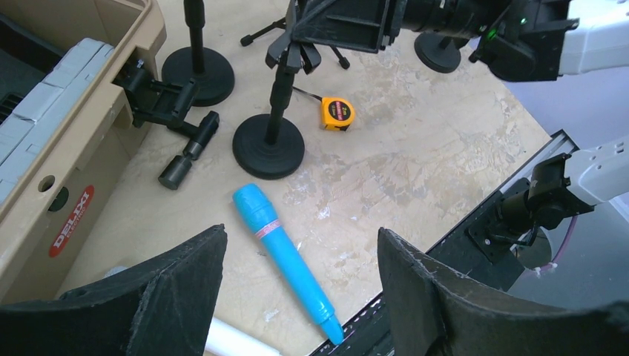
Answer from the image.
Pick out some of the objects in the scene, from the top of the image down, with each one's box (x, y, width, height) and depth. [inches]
beige plastic box: [0, 0, 165, 304]; 9.4 in
black round-base stand: [162, 0, 73, 107]; 19.8 in
black tripod: [240, 17, 110, 53]; 21.8 in
black round-base stand: [415, 33, 52, 40]; 26.9 in
black round-base stand: [232, 64, 73, 115]; 18.8 in
yellow tape measure: [293, 87, 62, 44]; 21.0 in
blue flashlight: [233, 184, 111, 161]; 16.2 in

